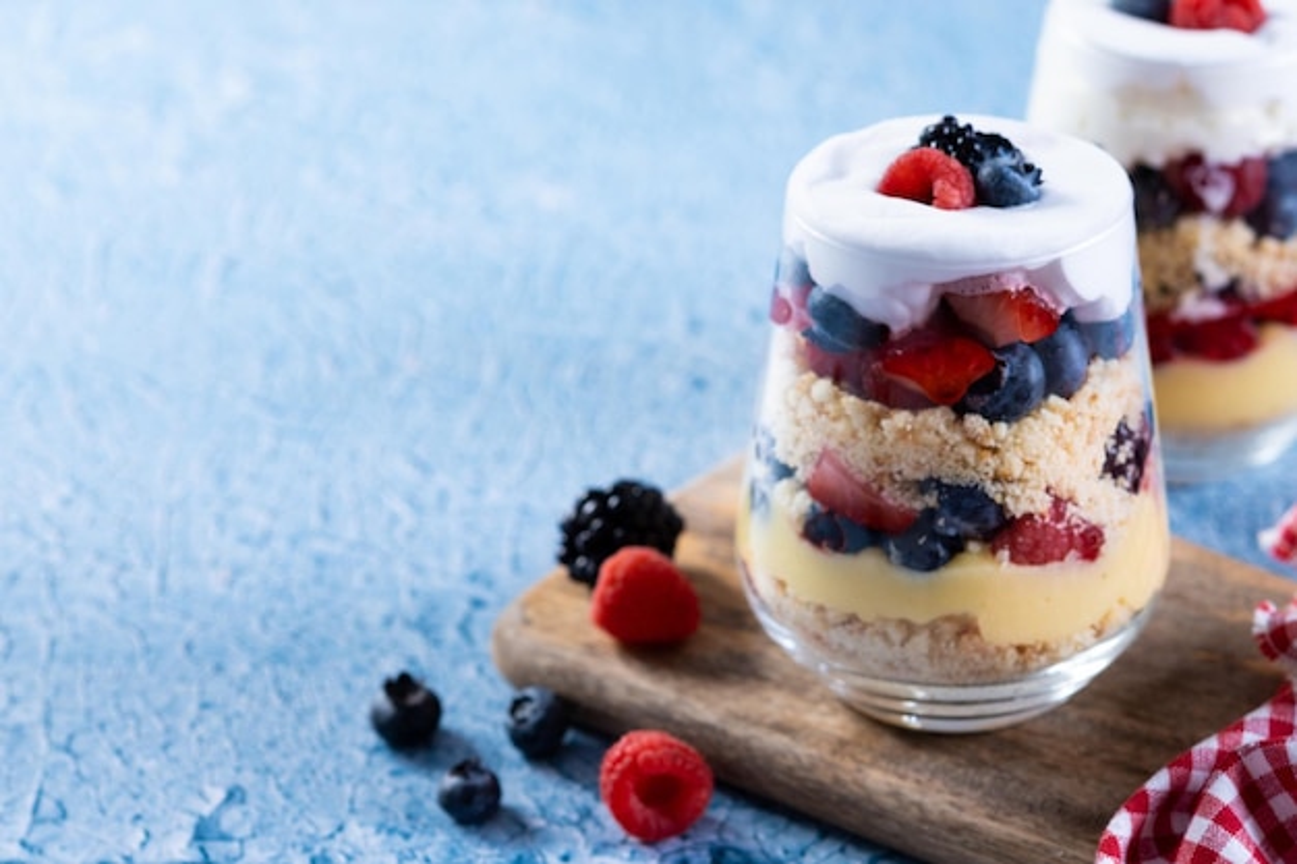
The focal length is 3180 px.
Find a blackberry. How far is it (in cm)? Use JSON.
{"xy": [616, 527], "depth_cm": 68.8}
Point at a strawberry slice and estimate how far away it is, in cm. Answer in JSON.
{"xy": [935, 363], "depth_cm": 57.3}
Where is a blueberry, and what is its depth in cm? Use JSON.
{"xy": [1007, 386], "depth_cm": 57.3}
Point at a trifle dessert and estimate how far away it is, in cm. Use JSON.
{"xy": [956, 423], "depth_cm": 57.7}
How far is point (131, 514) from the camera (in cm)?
74.2
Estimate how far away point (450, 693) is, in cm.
67.7
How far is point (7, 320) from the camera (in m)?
0.836
